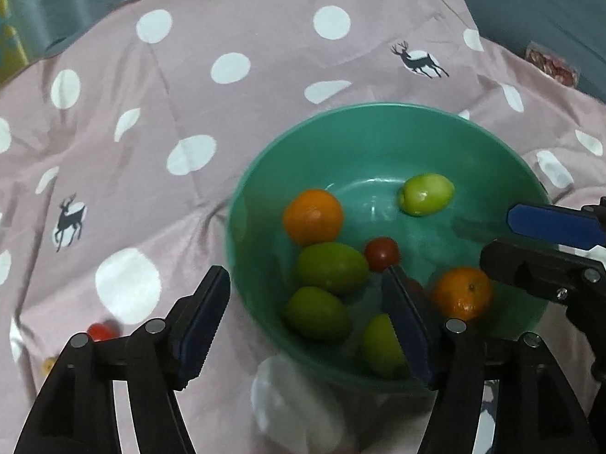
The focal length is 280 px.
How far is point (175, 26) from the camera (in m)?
0.41
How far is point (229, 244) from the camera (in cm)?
14.8
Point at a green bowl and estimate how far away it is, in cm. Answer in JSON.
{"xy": [359, 152], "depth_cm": 23.9}
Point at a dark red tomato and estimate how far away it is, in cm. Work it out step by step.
Position in the image: (382, 251)
Edge pixels: (366, 260), (398, 246)
Apparent size = sqrt((398 - 366)**2 + (260 - 246)**2) = 35 px
Actual size ~ 2.5 cm
Depth = focal length * actual size / apparent size = 280 * 2.5 / 35 = 20.0 cm
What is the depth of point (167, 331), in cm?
7.0
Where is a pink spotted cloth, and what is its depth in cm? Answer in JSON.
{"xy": [112, 154], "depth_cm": 35.3}
